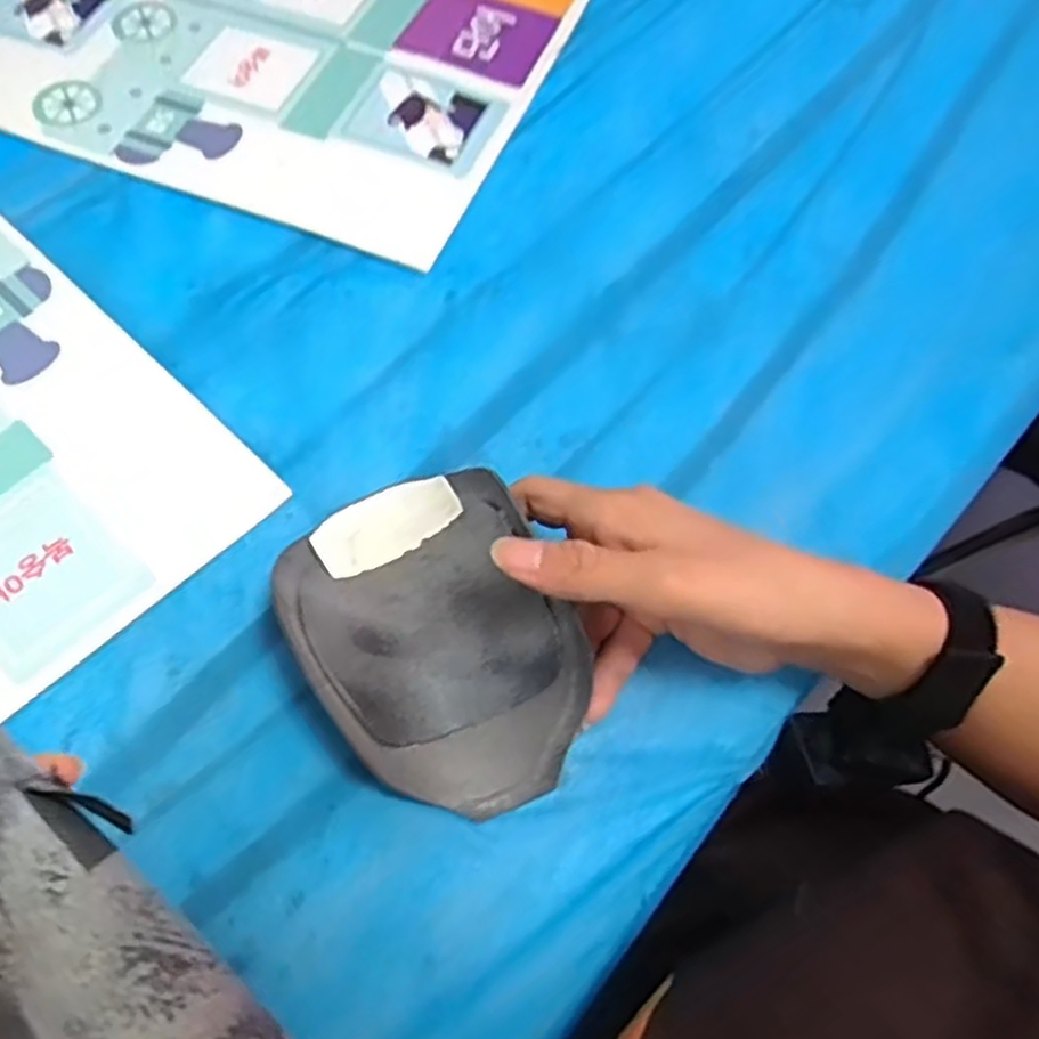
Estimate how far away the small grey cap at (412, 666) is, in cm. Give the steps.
Edges: (361, 500), (526, 805)
Actual span ~ 13.8 cm
Apparent span = sqrt((526 - 361)**2 + (805 - 500)**2) = 347 px
Focal length ~ 840 px
Depth = focal length * actual span / apparent span = 840 * 13.8 / 347 = 33.4 cm
